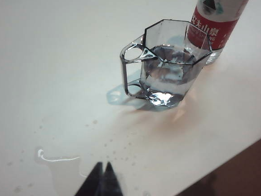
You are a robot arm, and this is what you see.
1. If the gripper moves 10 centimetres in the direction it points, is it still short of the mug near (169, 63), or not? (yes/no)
yes
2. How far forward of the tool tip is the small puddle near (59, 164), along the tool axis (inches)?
4.3 inches
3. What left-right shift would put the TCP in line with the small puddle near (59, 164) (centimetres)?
7.1 centimetres to the left
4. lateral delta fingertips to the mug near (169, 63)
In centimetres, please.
5.8 centimetres to the right
